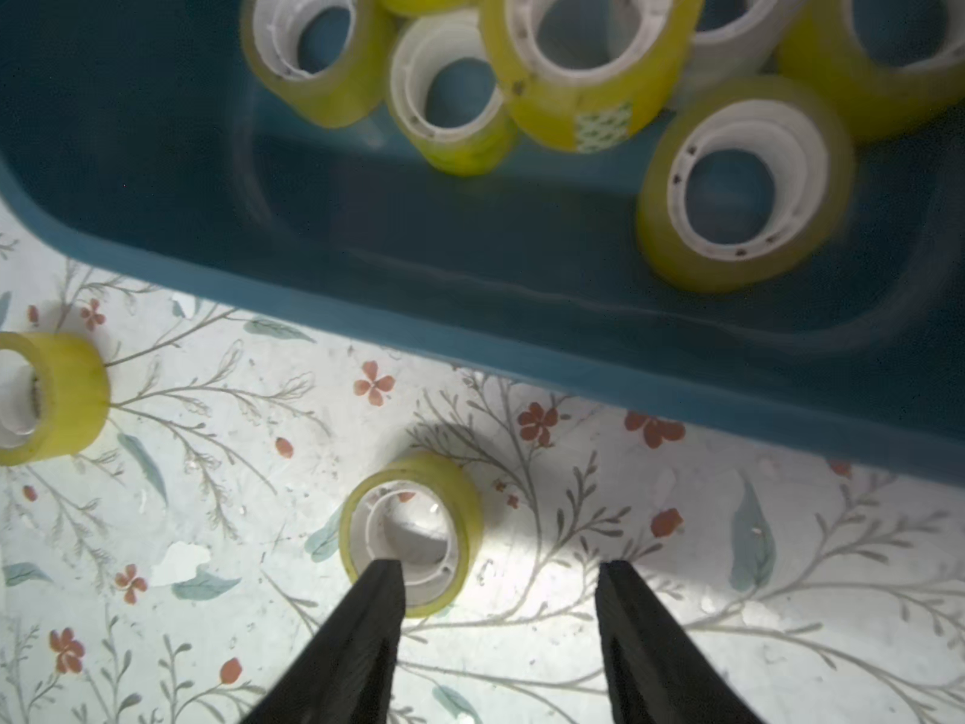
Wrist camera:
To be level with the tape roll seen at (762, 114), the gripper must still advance 2.0 in.
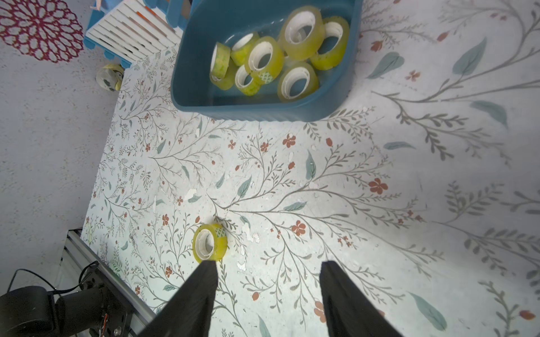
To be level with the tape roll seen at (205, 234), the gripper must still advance 5.3 in.
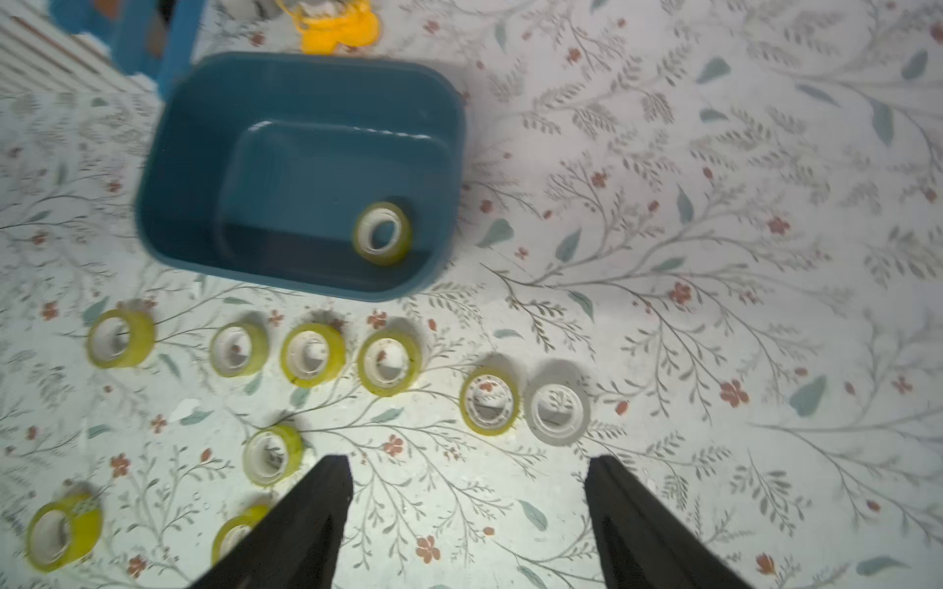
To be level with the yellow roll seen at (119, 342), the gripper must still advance 7.4 in.
